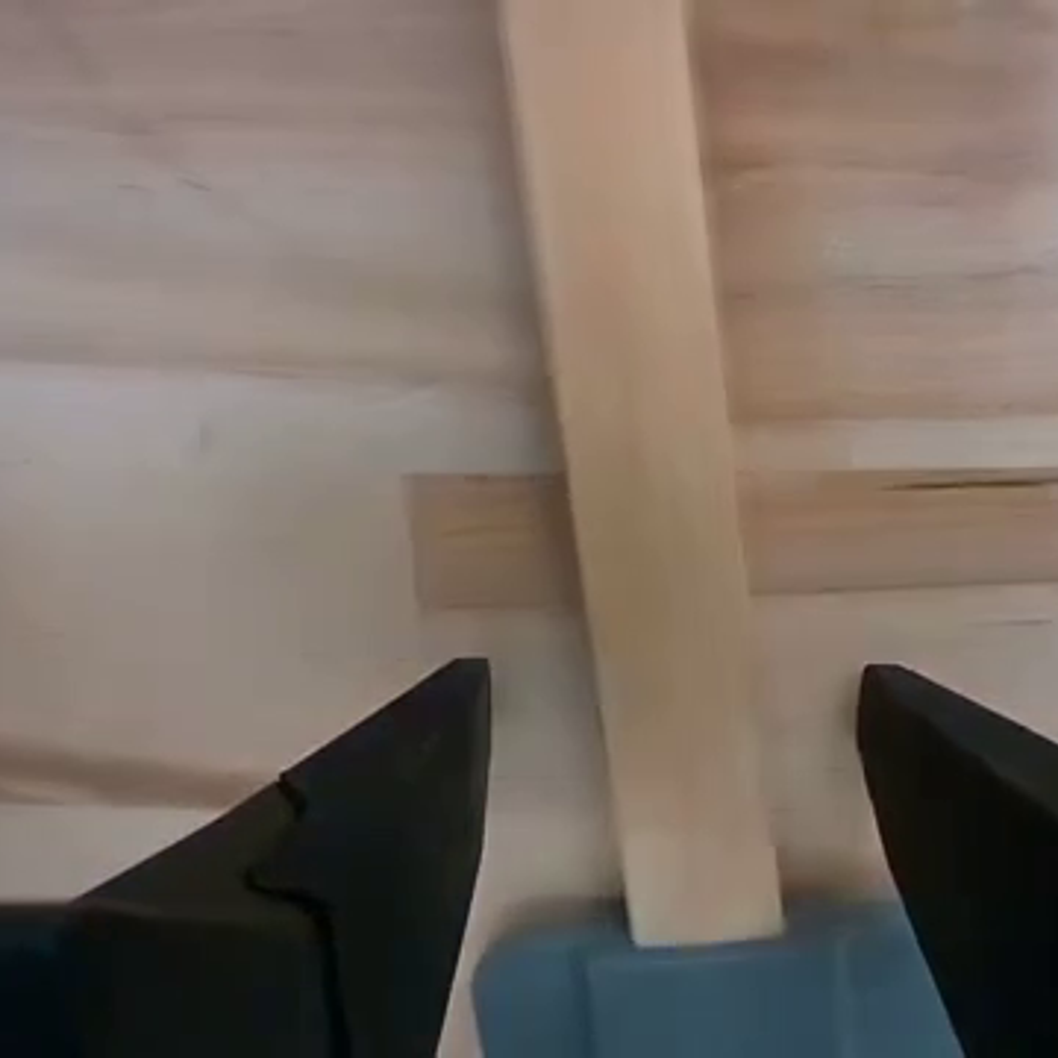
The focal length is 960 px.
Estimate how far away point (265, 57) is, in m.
0.089
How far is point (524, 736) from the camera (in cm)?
11.7
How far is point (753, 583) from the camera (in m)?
0.106
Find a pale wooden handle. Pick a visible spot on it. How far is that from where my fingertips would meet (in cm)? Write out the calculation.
Where the fingertips would meet: at (677, 704), depth ≈ 11.0 cm
Pale wooden handle: at (598, 48), depth ≈ 8.7 cm
Ahead = object depth − fingertip depth = 8.7 − 11.0 = -2.3 cm
Right of the fingertips ≈ -0.9 cm
Down from the fingertips ≈ -6.4 cm
Straight-line distance = √(ahead² + right² + down²) = √((-2.3)² + (-0.9)² + (-6.4)²) = 6.9 cm
